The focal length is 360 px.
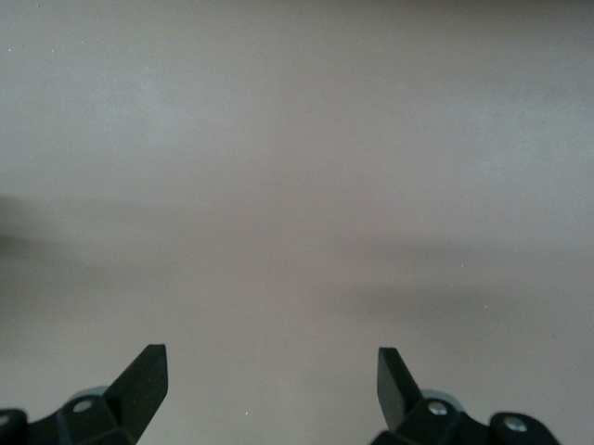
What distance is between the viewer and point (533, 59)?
1.660ft

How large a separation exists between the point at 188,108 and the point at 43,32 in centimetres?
22.5

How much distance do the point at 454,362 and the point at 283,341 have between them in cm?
27.9

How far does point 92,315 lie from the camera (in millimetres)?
566

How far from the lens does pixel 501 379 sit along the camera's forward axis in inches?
23.00

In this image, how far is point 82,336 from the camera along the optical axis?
57.2 centimetres

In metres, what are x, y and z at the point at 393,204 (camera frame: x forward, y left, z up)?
(0.538, -0.142, 0.029)

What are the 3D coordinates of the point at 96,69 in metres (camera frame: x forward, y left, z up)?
(0.507, 0.288, 0.220)

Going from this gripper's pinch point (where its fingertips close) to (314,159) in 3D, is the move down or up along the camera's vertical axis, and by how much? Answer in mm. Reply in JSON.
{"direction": "up", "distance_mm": 154}

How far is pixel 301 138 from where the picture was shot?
1.714 feet

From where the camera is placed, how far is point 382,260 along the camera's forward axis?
552 mm

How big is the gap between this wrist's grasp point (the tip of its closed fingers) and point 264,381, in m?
0.467

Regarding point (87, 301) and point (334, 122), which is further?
point (87, 301)

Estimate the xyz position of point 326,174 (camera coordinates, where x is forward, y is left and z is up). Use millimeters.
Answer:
(531, -40, 73)

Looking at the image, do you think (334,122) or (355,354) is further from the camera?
(355,354)

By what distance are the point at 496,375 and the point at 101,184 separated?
69.2 centimetres

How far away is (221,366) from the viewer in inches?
22.85

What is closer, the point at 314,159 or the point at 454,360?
the point at 314,159

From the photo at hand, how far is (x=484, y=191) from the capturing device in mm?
536

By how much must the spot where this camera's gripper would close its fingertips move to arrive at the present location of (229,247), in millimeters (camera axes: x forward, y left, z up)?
(384, 95, 24)

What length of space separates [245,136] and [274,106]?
6.0 centimetres

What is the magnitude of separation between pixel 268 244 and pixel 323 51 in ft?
0.948

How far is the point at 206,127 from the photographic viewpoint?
51.9 centimetres

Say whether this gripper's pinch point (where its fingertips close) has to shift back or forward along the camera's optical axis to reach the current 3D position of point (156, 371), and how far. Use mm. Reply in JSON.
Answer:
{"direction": "back", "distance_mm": 24}

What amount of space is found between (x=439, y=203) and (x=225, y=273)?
13.48 inches
